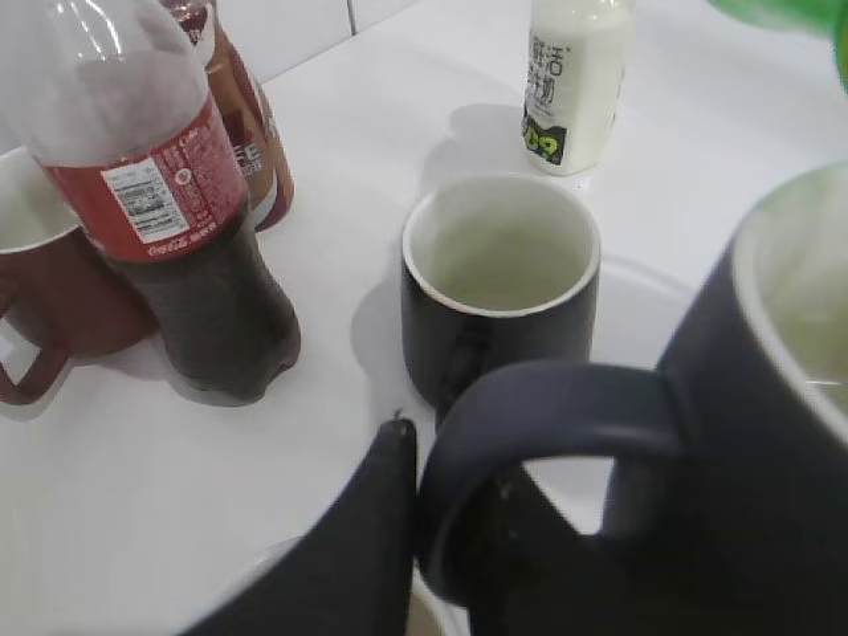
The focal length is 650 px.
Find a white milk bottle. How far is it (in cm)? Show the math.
Location: (573, 80)
Opposite edges: (526, 83), (619, 90)
Span in pixels = sqrt((619 - 526)^2 + (90 - 83)^2) = 93 px
True span ≈ 5.3 cm
Distance = focal length * true span / span in pixels = 650 * 5.3 / 93 = 37.0 cm
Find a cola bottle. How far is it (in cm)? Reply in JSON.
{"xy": [174, 213], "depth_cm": 22.0}
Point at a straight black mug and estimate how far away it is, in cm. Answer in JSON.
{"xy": [502, 284], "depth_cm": 33.7}
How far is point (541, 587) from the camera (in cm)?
6.9
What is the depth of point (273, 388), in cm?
32.6
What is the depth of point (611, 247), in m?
0.373
